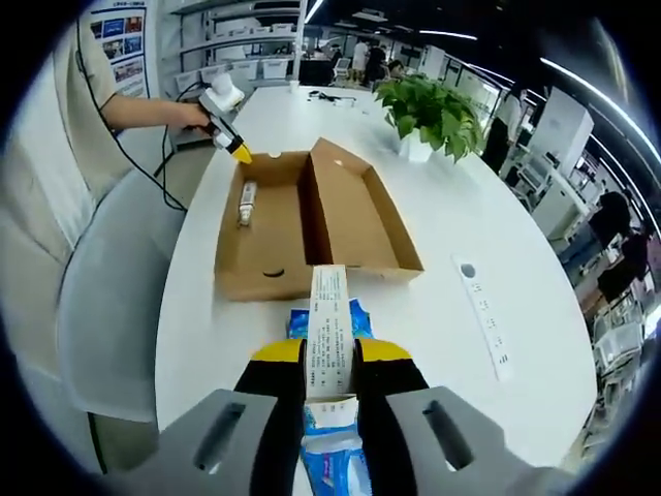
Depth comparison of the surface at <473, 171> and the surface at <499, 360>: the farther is the surface at <473, 171>.
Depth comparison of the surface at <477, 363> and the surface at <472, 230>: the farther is the surface at <472, 230>.
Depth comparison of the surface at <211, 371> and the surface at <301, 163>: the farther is the surface at <301, 163>.
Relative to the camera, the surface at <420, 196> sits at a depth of 541 mm.
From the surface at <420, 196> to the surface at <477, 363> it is 430 mm.
